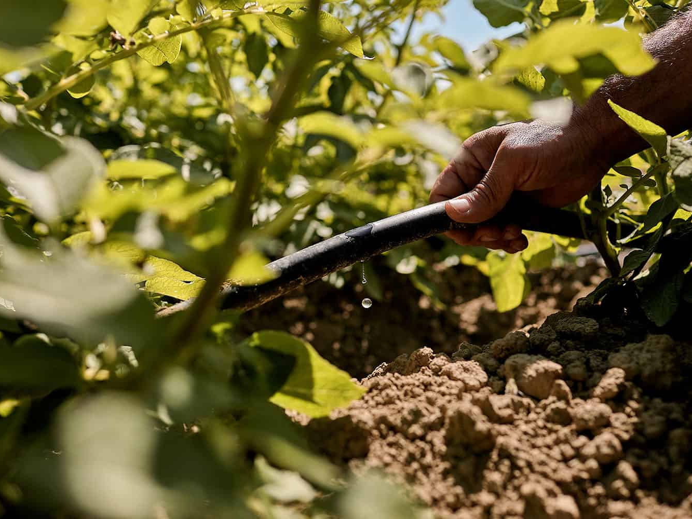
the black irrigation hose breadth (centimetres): 2.4
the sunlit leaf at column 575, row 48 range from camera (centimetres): 38.5
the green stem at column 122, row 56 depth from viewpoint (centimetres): 55.6
